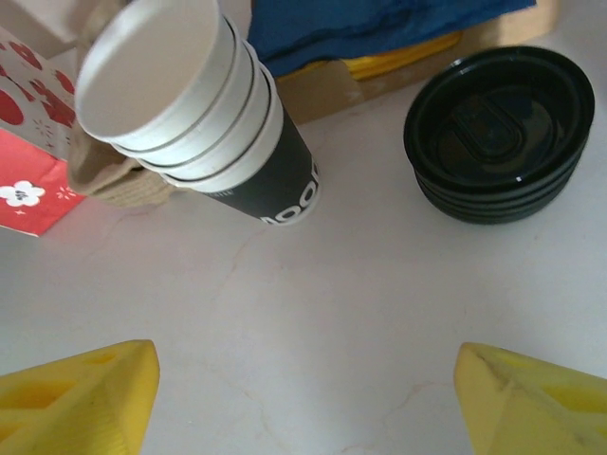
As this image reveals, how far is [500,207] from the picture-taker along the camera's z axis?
198 mm

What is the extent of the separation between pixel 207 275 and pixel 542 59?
0.894ft

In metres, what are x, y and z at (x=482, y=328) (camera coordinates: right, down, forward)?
(0.108, 0.061, 0.222)

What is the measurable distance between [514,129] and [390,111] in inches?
4.33

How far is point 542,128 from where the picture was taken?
0.20 metres

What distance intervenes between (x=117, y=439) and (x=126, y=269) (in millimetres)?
311

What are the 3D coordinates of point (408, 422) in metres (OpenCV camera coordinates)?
(0.064, 0.117, 0.222)

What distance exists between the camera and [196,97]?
15.7 centimetres

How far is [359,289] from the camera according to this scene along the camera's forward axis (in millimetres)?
260

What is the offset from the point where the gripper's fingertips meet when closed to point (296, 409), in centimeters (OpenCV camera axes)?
(-0.5, 8.9, 15.7)

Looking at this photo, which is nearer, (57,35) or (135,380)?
(135,380)

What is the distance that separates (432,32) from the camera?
232 millimetres

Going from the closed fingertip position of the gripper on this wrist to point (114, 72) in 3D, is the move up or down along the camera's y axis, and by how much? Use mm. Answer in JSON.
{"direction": "up", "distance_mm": 109}

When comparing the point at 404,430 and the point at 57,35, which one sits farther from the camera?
the point at 57,35

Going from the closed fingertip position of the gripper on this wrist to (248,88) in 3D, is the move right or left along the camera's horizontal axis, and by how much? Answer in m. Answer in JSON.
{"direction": "left", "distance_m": 0.027}

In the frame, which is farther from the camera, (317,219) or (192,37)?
(317,219)

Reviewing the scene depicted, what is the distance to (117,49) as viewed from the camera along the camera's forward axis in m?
0.19

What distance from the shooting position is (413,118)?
0.22m

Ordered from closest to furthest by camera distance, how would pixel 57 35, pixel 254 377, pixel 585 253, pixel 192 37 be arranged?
pixel 192 37, pixel 585 253, pixel 254 377, pixel 57 35

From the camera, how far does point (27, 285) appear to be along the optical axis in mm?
415

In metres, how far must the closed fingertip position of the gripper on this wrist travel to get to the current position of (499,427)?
0.04

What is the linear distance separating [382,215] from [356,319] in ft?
0.25

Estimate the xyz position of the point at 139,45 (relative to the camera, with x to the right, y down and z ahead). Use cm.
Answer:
(-7.8, -8.8, 17.9)

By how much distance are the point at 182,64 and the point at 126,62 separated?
41mm

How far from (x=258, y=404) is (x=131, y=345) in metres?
0.20

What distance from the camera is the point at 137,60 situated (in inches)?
6.92

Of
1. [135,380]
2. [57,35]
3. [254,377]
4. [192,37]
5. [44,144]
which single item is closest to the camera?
[135,380]
